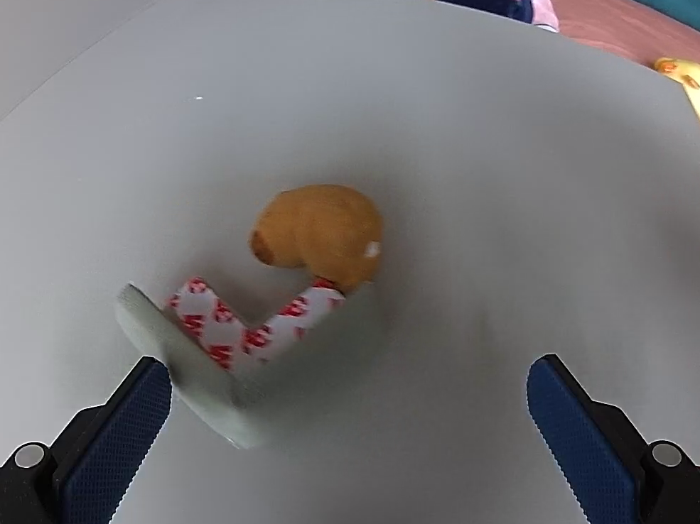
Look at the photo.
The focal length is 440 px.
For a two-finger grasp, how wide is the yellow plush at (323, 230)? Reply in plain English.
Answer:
It measures about 4.3 centimetres.
